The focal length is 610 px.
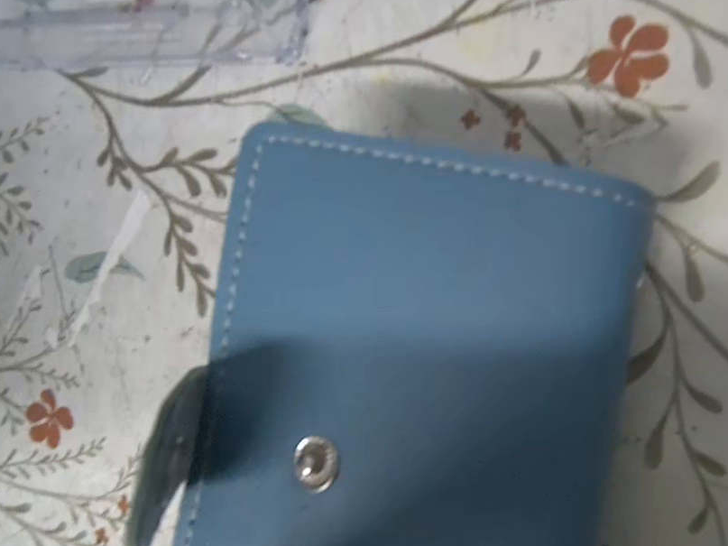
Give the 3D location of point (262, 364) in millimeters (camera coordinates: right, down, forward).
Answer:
(-16, 15, 111)

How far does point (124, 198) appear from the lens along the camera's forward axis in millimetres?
176

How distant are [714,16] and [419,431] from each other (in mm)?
94

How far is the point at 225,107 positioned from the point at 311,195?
6.3 centimetres

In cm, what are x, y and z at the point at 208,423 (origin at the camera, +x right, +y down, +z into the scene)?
(-2.5, 2.5, 11.4)

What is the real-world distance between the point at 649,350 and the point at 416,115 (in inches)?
2.74

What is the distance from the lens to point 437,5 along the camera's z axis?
14.1cm

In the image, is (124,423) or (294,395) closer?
(294,395)

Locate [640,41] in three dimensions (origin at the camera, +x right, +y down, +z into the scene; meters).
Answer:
(0.055, -0.044, 0.118)

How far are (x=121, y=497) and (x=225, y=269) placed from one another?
0.259 feet

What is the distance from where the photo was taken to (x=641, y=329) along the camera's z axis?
10.9cm

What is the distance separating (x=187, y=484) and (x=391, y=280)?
5.0cm

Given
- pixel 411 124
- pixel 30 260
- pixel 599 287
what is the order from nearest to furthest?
1. pixel 599 287
2. pixel 411 124
3. pixel 30 260

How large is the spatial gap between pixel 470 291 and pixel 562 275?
0.01 meters

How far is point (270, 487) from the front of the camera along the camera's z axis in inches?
4.21

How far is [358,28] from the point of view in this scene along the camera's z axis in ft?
0.49

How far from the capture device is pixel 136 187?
17.5 centimetres

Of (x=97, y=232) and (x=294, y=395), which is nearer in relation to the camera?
(x=294, y=395)

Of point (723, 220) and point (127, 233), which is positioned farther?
point (127, 233)

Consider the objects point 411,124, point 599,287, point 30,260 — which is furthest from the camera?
point 30,260

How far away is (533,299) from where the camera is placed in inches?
3.66

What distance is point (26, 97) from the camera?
0.646 ft

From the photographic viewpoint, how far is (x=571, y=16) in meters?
0.12
